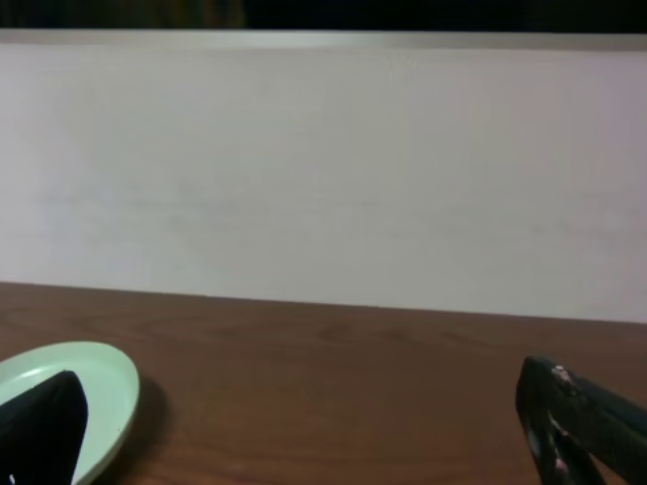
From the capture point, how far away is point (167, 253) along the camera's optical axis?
0.636 m

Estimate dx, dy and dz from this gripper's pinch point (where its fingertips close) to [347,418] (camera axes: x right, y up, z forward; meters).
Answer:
(0.030, -0.137, 0.334)

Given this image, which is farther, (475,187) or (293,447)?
(475,187)

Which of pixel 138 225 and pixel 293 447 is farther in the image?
pixel 138 225

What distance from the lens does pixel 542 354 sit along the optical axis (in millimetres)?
565

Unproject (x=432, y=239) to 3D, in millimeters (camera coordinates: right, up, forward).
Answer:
(150, 5, 625)

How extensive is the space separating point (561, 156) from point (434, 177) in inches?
6.28

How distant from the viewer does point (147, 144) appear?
586 mm

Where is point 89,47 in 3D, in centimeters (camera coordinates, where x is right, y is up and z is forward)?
(-30.6, 25.5, 54.5)

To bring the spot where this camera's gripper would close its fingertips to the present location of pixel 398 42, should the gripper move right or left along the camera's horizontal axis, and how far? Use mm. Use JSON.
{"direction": "right", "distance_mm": 100}

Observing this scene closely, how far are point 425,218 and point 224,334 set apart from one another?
31.3 cm

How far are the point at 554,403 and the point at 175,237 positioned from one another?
0.603m

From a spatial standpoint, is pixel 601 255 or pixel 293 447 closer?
pixel 293 447

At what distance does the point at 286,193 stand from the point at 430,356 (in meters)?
0.283

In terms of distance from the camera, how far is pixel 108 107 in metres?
0.569

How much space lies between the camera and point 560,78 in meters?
0.556

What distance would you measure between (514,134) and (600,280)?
0.245m

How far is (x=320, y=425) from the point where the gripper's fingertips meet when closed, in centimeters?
34.9

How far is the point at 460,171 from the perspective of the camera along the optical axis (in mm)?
595

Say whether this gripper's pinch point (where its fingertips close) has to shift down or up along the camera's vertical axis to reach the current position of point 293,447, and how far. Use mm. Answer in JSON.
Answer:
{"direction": "down", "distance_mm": 147}

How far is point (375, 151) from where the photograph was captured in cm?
58.9

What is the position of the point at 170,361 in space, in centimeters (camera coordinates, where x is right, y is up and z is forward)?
(-17.7, -13.8, 49.2)

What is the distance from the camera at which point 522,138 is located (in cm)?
57.9

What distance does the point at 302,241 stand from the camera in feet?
2.069

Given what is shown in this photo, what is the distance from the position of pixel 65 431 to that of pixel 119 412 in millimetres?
306
